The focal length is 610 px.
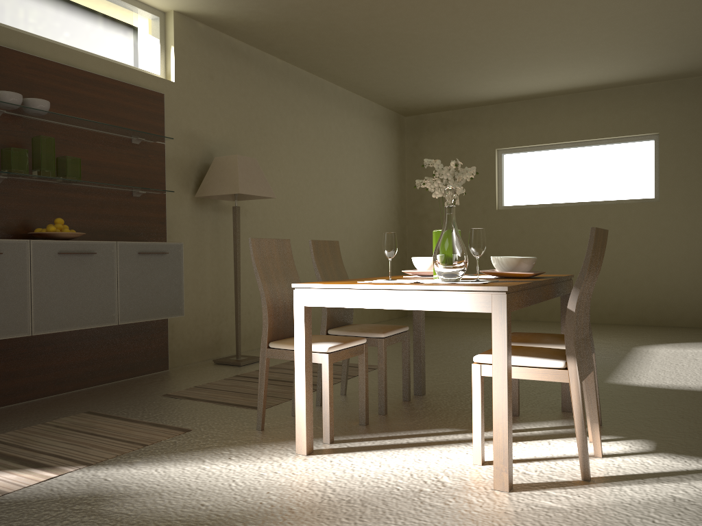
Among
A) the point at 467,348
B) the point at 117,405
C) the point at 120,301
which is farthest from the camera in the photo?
the point at 467,348

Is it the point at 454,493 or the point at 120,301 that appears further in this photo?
the point at 120,301

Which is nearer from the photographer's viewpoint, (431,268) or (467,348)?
(431,268)

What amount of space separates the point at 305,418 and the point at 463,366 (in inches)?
97.7

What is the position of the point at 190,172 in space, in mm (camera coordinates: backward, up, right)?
(-5253, 779, -1383)

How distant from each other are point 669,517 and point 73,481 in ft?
7.48

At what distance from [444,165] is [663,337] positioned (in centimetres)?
378

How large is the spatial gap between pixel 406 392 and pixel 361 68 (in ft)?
13.7

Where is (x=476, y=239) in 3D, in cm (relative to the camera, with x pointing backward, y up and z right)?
(-262, 10, 54)

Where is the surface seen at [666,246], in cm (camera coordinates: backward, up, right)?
(-741, 20, 385)

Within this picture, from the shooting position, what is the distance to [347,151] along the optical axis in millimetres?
7611

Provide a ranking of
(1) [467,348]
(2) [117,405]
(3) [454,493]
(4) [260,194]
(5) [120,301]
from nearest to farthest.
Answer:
(3) [454,493] → (2) [117,405] → (5) [120,301] → (4) [260,194] → (1) [467,348]

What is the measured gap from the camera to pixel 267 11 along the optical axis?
5137 millimetres

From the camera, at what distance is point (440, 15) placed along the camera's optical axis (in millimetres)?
5276

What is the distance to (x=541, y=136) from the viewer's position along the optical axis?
320 inches

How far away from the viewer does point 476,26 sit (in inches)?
218

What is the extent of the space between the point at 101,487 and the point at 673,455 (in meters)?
2.47

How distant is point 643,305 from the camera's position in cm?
755

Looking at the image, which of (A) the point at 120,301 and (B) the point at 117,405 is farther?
(A) the point at 120,301

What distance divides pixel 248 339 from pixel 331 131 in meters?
2.79

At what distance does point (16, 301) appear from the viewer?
11.5 ft

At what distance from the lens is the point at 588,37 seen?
5.86 meters

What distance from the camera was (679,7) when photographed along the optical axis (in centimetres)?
516
